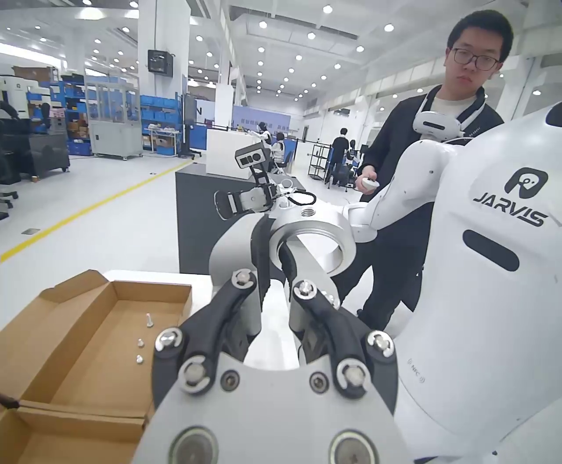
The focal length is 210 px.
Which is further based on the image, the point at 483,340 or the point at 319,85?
the point at 319,85

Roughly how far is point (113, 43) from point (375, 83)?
8.34 meters

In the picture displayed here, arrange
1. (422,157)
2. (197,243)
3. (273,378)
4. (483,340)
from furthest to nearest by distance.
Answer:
(197,243) → (422,157) → (483,340) → (273,378)

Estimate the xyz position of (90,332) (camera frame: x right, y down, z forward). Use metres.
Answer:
(-0.427, 0.224, 0.460)

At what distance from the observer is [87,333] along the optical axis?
0.45m

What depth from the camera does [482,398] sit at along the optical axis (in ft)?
0.79

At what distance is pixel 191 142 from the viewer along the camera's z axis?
7.06 metres

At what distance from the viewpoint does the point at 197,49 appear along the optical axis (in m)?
6.56

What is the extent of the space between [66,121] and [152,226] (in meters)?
5.80

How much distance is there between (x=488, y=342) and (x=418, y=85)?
8572 mm

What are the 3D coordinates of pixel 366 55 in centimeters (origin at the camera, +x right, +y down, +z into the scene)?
(298.1, -582.1, 639.8)

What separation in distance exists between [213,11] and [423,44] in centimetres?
573.9

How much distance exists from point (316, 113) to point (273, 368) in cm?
800.5

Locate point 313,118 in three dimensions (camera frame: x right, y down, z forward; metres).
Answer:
(1.289, -3.774, 6.676)

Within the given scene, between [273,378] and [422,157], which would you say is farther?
[422,157]

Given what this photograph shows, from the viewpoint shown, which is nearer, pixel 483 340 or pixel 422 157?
pixel 483 340

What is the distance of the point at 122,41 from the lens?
18.616 ft

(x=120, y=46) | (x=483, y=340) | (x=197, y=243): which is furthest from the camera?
(x=120, y=46)

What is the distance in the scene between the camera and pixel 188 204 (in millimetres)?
1230

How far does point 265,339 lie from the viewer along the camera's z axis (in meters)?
0.55

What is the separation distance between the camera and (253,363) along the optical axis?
481mm

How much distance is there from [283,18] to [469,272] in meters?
8.54

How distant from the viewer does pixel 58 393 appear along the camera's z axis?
0.35 m
